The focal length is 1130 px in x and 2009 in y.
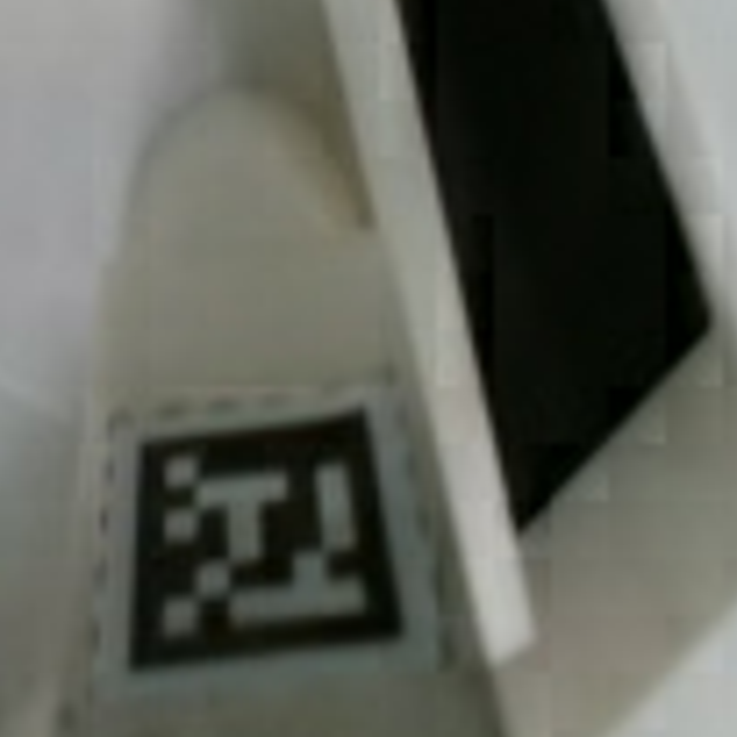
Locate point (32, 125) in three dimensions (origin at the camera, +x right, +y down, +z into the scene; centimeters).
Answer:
(-4.2, -1.7, 13.8)

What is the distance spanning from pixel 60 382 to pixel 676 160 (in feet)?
0.26

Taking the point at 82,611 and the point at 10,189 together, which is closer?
the point at 82,611

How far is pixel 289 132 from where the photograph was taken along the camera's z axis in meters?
0.14

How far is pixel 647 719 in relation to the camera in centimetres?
14.0

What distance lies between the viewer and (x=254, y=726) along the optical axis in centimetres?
7.7

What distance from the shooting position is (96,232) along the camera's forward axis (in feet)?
0.47

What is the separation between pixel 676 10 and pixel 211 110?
0.175ft

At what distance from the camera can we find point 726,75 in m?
0.12

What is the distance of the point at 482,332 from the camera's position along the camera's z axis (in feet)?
0.51

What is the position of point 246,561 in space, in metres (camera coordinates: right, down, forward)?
(-0.009, 0.008, 0.088)

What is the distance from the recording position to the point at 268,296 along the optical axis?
111 millimetres

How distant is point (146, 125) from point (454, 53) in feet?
0.13

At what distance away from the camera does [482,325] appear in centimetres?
15.4

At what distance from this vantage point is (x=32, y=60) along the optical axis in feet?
0.45

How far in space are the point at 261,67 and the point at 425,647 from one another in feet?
0.23

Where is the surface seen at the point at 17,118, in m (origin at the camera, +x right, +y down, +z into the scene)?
(-0.044, -0.018, 0.137)

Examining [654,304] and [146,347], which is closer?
[146,347]

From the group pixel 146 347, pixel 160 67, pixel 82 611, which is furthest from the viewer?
pixel 160 67

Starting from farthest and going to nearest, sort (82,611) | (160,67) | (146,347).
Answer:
(160,67) > (146,347) > (82,611)

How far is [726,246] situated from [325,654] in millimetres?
69

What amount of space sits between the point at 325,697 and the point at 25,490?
0.08m
